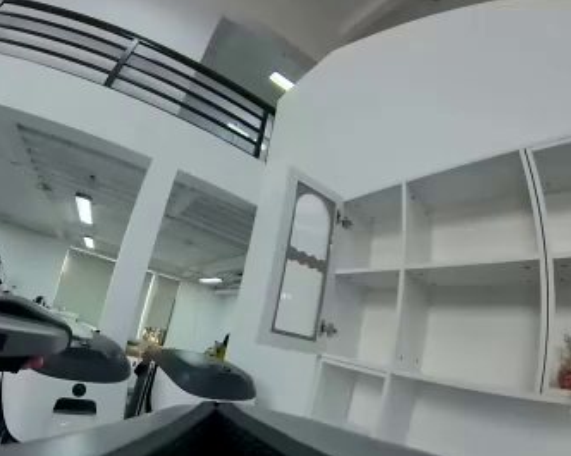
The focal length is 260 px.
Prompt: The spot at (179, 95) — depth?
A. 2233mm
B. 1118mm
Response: A.

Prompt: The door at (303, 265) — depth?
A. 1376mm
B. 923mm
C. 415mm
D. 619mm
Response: B.

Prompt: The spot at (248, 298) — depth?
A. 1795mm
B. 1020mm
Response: A.

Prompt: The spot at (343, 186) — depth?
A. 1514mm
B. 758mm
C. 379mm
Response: A.

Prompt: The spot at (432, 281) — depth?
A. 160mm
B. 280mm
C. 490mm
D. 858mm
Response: D.

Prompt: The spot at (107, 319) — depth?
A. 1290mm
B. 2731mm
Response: A.

